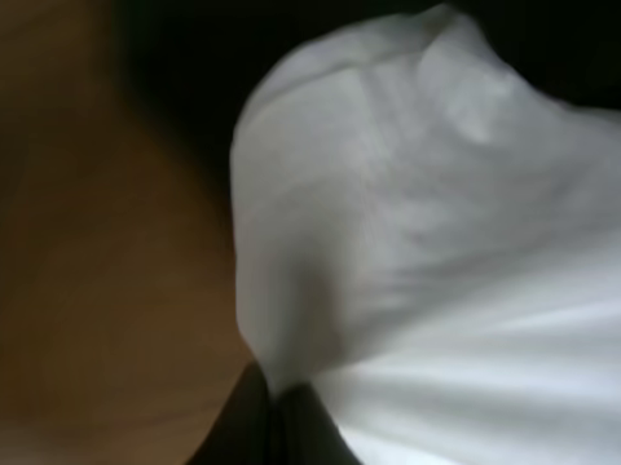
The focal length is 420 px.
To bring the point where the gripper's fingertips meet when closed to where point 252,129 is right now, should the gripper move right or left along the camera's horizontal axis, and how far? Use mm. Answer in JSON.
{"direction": "left", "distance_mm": 29}

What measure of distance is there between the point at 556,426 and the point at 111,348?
272 millimetres

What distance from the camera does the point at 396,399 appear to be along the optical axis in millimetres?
239

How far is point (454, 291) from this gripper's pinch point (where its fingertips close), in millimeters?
172

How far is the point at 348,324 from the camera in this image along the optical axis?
0.248 metres

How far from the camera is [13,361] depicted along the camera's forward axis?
287 millimetres

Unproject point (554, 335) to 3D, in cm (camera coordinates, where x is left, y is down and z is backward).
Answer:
(-12.8, 5.4, -23.3)

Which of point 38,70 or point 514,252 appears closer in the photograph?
point 514,252

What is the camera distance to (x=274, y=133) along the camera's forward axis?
0.264m

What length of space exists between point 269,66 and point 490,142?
0.475 ft

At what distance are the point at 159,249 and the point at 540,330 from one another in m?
0.234

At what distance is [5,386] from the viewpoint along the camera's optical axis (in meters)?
0.287

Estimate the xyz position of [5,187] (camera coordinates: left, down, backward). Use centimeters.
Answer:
(22.9, -3.4, -29.4)

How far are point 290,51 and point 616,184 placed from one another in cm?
20.1

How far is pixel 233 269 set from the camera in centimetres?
27.6

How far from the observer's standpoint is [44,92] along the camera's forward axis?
29.4cm

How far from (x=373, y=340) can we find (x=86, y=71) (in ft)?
0.896

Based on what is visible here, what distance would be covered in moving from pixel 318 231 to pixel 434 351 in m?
0.094

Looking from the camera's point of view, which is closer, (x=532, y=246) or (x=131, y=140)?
(x=532, y=246)

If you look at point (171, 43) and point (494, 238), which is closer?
point (494, 238)

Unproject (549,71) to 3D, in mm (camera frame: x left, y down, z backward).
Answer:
(-127, -86, -234)

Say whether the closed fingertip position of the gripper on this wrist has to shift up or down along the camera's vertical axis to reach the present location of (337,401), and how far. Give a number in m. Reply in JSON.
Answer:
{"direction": "down", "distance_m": 0.062}

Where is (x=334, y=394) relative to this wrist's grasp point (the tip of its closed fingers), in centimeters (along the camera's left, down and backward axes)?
(-2.2, 5.9, -14.9)

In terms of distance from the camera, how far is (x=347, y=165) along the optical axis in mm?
256

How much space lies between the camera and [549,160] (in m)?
0.241
